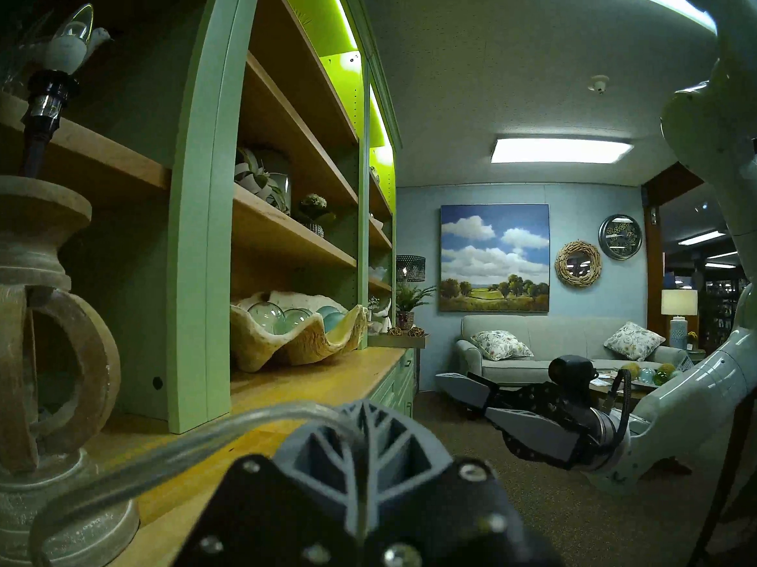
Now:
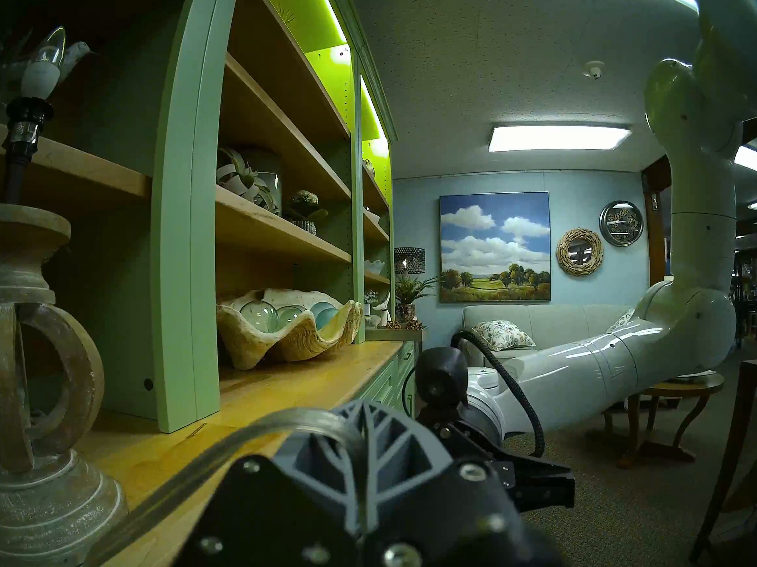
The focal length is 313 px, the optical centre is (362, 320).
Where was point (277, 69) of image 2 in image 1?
[291, 72]
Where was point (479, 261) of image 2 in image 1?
[479, 270]
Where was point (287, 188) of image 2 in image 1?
[297, 191]
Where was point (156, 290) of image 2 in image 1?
[173, 285]
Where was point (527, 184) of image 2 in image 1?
[528, 195]
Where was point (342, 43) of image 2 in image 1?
[353, 49]
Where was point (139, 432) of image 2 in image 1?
[149, 433]
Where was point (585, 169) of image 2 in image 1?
[586, 182]
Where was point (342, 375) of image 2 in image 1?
[349, 379]
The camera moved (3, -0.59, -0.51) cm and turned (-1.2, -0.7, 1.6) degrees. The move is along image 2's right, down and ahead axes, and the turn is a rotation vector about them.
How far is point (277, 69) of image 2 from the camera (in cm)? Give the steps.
Match in image 1: (291, 72)
Lens distortion: too large to triangulate
Estimated depth ≈ 81.0 cm
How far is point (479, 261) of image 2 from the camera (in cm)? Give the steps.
Match in image 1: (479, 270)
Lens distortion: small
With the camera's turn undone = (479, 270) rotated by (1.2, 0.7, -1.6) degrees = (482, 260)
Parallax in x = 482 − 479 = 3 px, too small to triangulate
Estimated depth ≈ 345.7 cm
